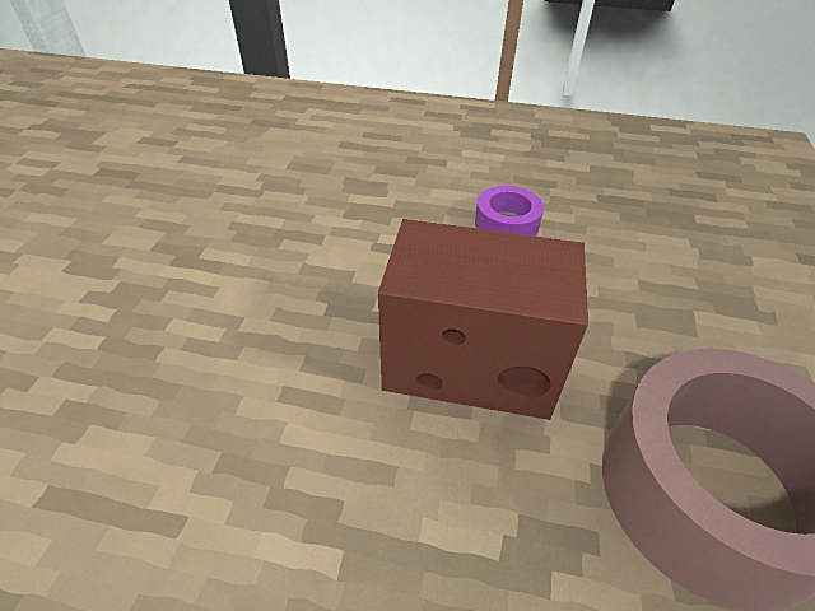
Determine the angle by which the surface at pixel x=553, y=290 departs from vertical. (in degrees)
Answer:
approximately 90 deg
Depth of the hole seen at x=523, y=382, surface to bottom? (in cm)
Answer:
approximately 1.0 cm
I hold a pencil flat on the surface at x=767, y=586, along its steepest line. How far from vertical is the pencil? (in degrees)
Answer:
approximately 0 deg
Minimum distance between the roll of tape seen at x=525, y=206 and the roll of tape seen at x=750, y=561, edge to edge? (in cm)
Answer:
approximately 15.0 cm
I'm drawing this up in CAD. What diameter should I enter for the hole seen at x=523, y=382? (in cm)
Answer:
approximately 2.7 cm
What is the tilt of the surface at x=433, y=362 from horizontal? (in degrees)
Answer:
approximately 90 deg
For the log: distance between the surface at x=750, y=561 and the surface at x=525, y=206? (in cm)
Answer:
approximately 27.5 cm
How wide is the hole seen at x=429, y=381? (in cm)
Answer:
approximately 1.5 cm
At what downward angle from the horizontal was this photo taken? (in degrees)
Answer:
approximately 46 deg
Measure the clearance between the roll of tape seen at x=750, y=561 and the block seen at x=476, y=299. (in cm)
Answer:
approximately 3.0 cm
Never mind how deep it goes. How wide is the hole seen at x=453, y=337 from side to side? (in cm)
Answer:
approximately 1.2 cm
